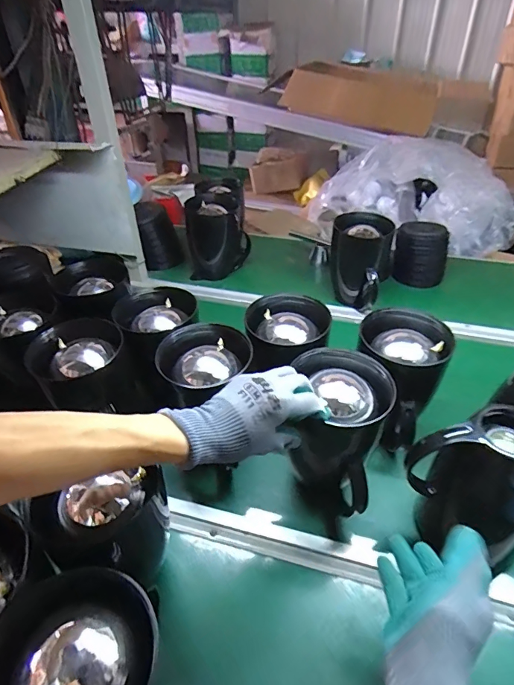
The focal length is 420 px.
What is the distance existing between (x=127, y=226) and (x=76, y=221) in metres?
0.12

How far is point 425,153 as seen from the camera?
5.106 feet

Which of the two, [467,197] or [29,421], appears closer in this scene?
[29,421]

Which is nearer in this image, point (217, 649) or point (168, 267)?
point (217, 649)

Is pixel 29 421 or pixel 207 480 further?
pixel 207 480

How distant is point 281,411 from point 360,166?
1.64 meters

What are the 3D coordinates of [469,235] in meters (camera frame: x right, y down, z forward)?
(0.710, -0.357, 1.395)

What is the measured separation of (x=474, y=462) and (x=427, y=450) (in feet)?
0.21

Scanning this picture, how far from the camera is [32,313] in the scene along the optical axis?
2.200ft

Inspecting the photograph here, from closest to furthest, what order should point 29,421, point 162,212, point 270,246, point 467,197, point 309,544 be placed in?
point 29,421 < point 309,544 < point 162,212 < point 270,246 < point 467,197

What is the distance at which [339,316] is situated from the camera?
35.98 inches

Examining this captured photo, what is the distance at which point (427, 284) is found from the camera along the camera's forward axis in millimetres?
1055

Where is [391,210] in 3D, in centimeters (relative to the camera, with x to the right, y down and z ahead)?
(54.1, -53.2, 168.3)

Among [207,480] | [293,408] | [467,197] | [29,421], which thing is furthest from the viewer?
[467,197]

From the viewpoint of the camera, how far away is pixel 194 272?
3.575 ft

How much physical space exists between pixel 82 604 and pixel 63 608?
0.55 inches

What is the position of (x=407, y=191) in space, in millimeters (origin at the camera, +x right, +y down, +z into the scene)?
(624, -624, 1731)

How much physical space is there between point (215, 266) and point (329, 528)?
703 mm

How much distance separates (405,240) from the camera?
3.343ft

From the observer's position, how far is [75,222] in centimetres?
106.5

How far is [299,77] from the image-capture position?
1.97m

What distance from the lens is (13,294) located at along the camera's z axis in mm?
687

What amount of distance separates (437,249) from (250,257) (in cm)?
46.6
